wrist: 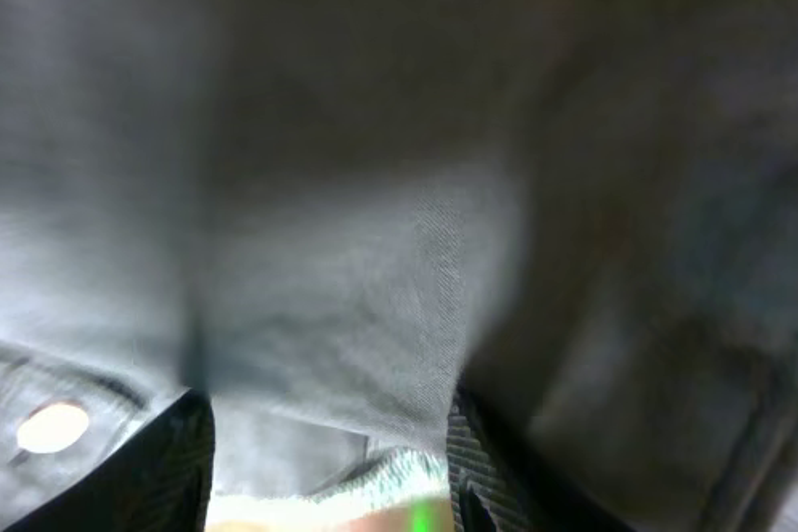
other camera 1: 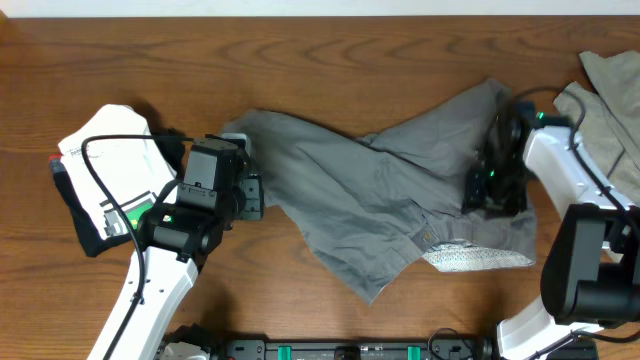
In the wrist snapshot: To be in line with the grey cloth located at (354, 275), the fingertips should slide 4 millimeters right.
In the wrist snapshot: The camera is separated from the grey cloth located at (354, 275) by 101 millimeters.
